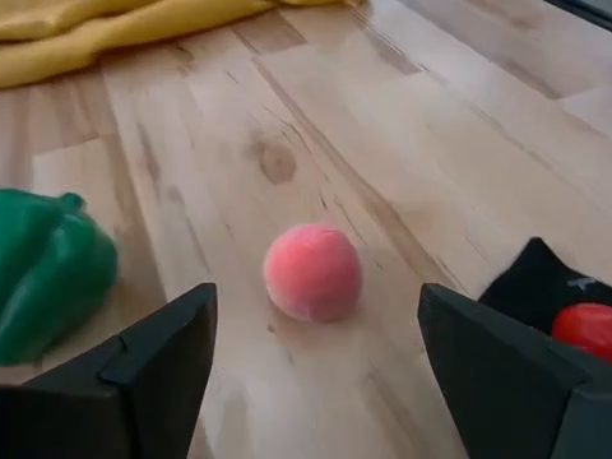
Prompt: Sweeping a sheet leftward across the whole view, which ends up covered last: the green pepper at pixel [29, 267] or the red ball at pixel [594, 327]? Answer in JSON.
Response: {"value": "the green pepper"}

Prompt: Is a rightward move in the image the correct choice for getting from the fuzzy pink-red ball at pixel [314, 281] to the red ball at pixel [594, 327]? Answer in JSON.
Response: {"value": "yes"}

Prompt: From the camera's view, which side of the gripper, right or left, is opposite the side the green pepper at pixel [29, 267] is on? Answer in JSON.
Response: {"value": "right"}

